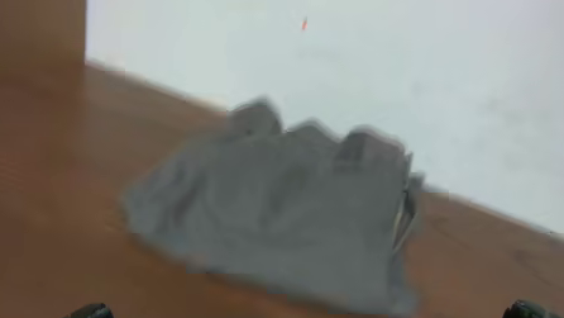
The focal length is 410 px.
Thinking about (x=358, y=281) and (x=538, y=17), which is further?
(x=538, y=17)

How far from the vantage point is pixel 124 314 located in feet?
0.969

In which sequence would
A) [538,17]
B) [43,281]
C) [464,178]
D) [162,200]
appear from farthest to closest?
[464,178] > [538,17] > [162,200] > [43,281]

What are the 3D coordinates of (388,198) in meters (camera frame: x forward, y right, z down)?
(0.396, 0.105, 0.039)

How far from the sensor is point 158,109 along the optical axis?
0.617 m

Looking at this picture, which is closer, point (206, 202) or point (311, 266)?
point (311, 266)

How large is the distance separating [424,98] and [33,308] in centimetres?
50.1

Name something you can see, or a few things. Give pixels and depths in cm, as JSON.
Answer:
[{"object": "grey shorts", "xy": [288, 222], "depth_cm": 37.1}]

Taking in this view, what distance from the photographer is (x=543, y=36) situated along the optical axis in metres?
0.496

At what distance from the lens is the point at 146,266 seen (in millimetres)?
340

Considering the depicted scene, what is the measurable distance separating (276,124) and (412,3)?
0.789 ft

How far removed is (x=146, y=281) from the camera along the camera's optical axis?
0.327 meters

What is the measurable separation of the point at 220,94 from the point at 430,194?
1.179 feet

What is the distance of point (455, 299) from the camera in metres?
0.391

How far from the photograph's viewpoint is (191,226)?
1.179 ft

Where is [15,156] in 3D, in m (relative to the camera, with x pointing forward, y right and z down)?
(0.432, -0.268, -0.002)

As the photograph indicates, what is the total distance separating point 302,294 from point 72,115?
38.6 cm

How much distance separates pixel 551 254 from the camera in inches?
20.32
